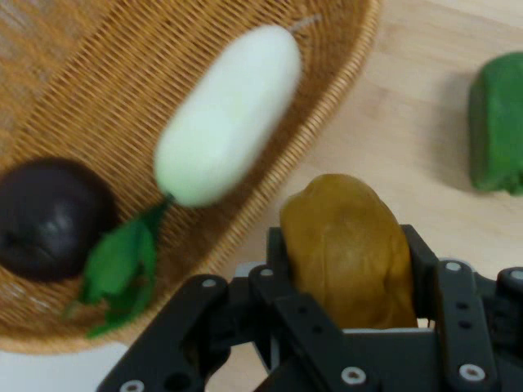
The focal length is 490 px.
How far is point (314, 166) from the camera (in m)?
0.342
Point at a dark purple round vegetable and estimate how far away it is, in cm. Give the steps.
Pixel: (50, 217)
Edges: (59, 158), (59, 281)
Size in the image = 281 − 158 = 123 px
Physical size ≈ 7.5 cm
Distance = focal length × physical size / size in the image = 490 × 7.5 / 123 = 29.9 cm
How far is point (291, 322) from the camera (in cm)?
11.1
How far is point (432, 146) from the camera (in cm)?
33.2
